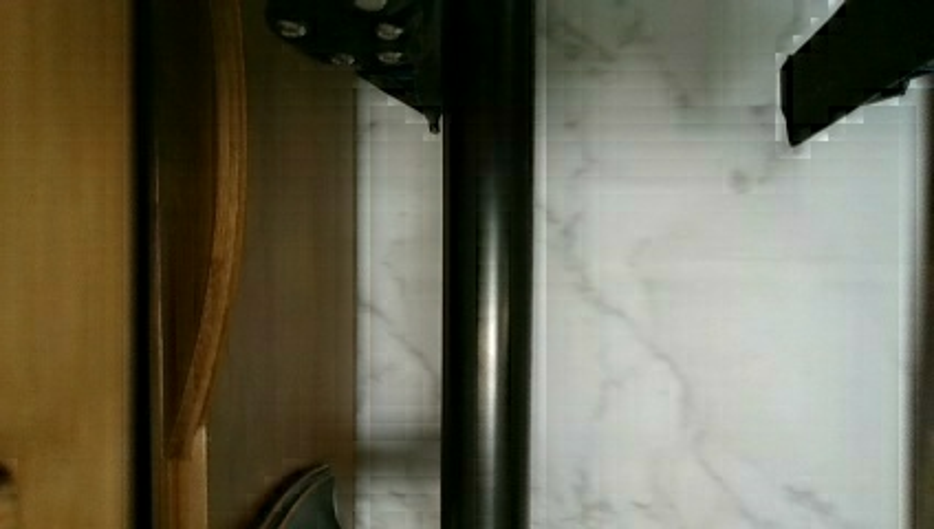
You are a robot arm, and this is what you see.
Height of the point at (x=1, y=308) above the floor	126 mm
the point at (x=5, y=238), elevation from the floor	126 mm
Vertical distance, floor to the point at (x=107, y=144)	126 mm
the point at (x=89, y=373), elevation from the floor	126 mm
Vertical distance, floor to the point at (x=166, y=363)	119 mm
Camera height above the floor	233 mm
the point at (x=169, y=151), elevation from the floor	117 mm
